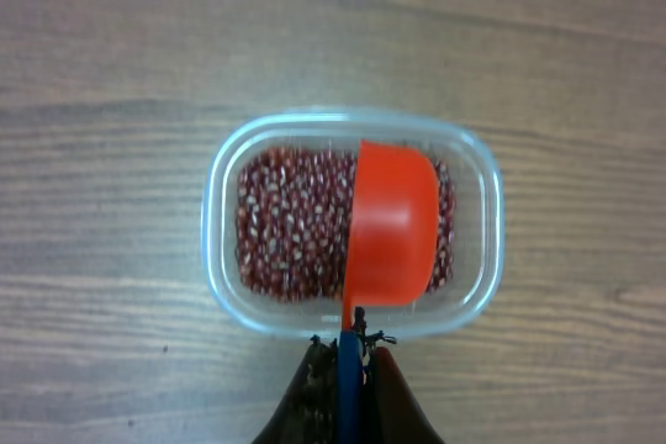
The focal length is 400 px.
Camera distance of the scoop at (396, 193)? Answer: Roughly 12.9 centimetres from the viewpoint.
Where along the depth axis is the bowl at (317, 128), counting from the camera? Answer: It's about 21.2 centimetres away.
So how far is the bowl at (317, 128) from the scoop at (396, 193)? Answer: Estimated: 9.8 centimetres.
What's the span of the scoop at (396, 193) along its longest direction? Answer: around 5.5 centimetres
